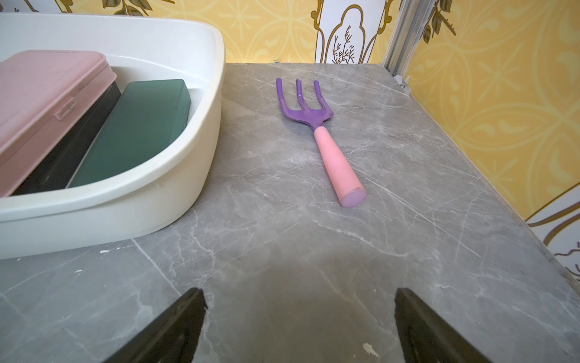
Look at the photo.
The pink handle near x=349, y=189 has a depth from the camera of 7.5 inches.
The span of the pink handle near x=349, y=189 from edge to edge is 0.9 inches.
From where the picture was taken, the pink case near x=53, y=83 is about 7.8 inches away.
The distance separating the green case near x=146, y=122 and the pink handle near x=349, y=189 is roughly 8.7 inches.
